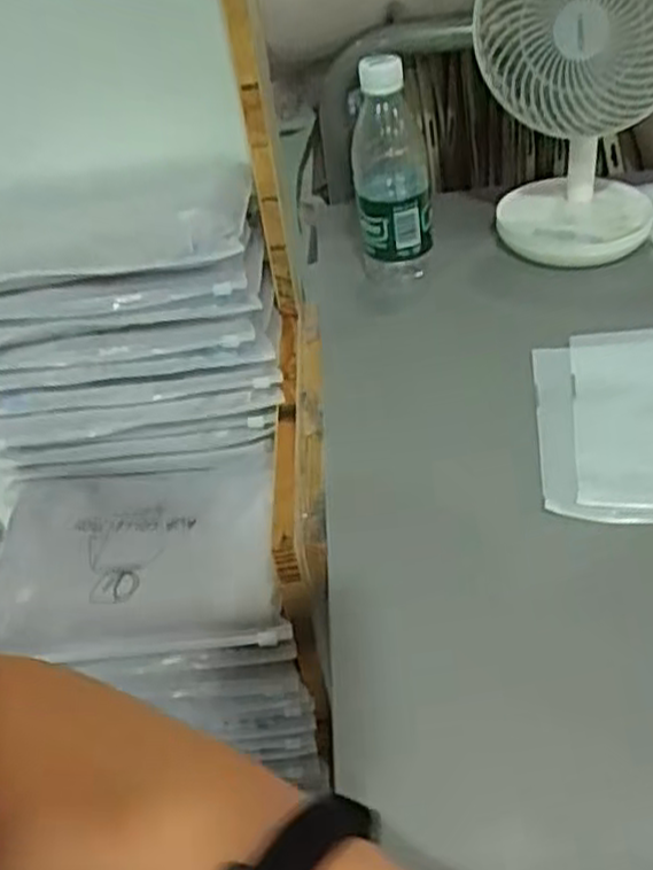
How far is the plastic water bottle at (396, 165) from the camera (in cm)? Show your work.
Opposite edges: (377, 54), (402, 278)
Real size ~ 18.0 cm
Apparent size = sqrt((402 - 377)**2 + (278 - 54)**2) = 225 px
Focal length ~ 860 px
Distance from the camera = focal length * real size / apparent size = 860 * 18.0 / 225 = 68.8 cm
